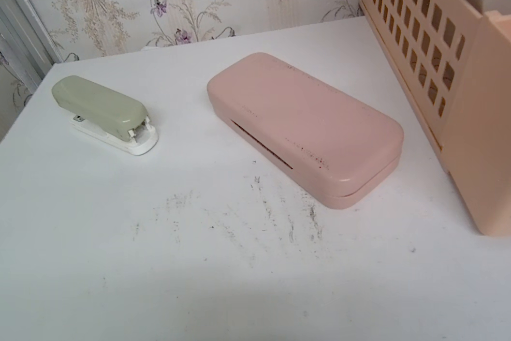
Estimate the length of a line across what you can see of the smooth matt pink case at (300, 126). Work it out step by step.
True size ≈ 7.2 cm
Opposite edges: (271, 162), (333, 87)
Size in pixels = √((333 − 271)² + (162 − 87)²) = 97 px
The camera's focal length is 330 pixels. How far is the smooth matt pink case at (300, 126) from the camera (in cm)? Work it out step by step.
Depth = focal length × true size / size in pixels = 330 × 7.2 / 97 = 24.5 cm
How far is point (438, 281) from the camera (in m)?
0.177
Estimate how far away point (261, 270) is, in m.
0.198
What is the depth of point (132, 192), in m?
0.256
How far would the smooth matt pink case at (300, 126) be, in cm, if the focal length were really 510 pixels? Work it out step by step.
Depth = focal length × true size / size in pixels = 510 × 7.2 / 97 = 37.9 cm
